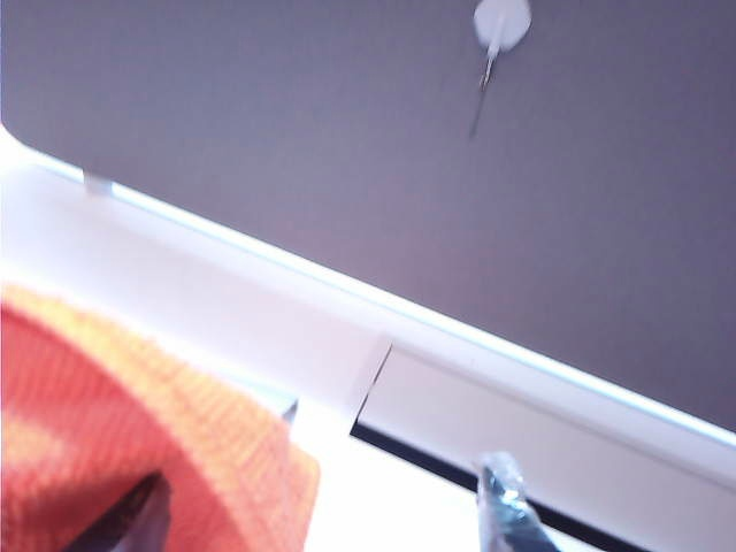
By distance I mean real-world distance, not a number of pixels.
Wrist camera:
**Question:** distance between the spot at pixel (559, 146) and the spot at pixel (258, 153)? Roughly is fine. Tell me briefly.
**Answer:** Estimated: 9 inches.

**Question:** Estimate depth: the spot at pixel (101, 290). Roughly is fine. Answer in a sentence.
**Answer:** The spot at pixel (101, 290) sits about 16 inches away.

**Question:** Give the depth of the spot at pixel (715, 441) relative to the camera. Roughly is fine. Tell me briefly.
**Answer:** Approximately 16 inches.

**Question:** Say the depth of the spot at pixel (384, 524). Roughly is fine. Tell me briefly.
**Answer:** Estimated at 13 inches.

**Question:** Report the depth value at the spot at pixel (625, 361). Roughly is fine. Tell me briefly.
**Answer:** Depth: 16 inches.

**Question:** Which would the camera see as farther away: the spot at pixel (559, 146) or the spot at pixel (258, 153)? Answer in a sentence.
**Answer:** That would be the spot at pixel (258, 153).

